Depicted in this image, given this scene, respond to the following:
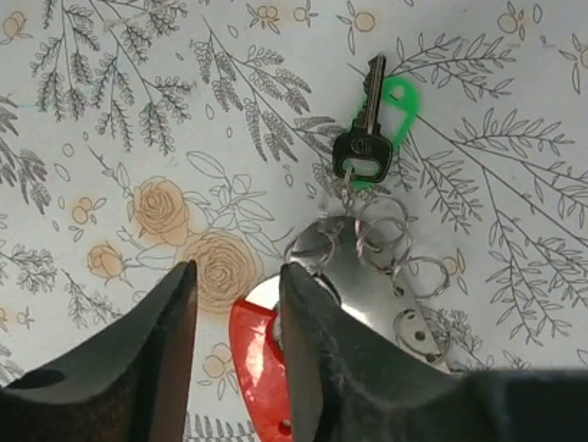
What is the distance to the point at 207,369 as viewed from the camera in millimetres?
263

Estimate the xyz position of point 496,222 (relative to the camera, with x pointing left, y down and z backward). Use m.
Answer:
(-0.081, 0.000, -0.235)

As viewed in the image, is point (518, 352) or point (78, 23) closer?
point (518, 352)

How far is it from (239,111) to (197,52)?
1.32 inches

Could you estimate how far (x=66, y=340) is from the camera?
0.901 feet

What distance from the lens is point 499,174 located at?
234mm

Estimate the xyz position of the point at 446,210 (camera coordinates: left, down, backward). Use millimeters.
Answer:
(-62, -4, -238)

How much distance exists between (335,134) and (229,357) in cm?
11.2

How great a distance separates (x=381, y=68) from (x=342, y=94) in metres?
0.02

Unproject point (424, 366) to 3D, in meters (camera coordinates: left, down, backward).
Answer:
(-0.019, 0.021, -0.085)

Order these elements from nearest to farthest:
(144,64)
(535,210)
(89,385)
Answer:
(89,385) → (535,210) → (144,64)

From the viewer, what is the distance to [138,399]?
0.225 ft

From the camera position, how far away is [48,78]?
264 mm

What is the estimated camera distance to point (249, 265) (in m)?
0.26

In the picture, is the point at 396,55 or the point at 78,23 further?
the point at 78,23

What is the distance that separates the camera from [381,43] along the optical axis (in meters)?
0.24

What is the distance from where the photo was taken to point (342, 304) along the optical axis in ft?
0.82

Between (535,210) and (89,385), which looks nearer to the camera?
(89,385)

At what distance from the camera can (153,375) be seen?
0.08 meters

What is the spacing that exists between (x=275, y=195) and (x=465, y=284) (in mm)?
88

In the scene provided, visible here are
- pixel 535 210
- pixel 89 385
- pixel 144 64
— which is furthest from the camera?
pixel 144 64

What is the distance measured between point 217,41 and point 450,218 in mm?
127

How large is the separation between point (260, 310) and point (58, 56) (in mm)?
156
